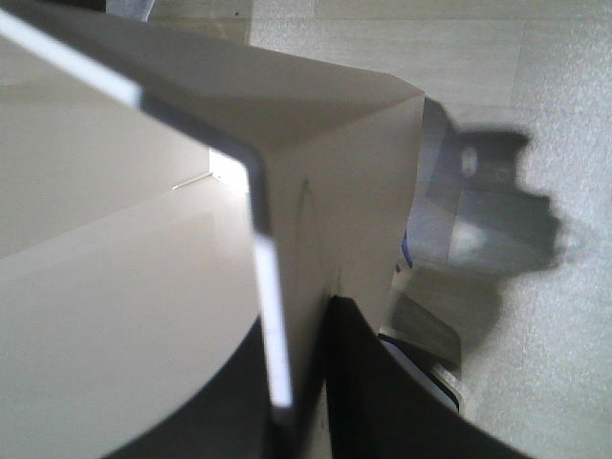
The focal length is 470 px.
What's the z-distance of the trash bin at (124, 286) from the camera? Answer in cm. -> around 35.4 cm
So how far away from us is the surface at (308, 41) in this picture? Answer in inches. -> around 31.8 in
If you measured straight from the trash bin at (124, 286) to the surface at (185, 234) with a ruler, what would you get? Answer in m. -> around 0.096 m
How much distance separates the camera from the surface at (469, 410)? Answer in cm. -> around 83.6 cm
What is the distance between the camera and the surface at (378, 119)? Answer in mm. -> around 176 mm
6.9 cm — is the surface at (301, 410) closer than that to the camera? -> no
